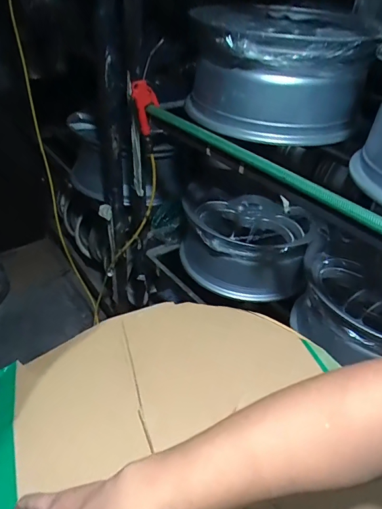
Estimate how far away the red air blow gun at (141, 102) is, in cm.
95.6
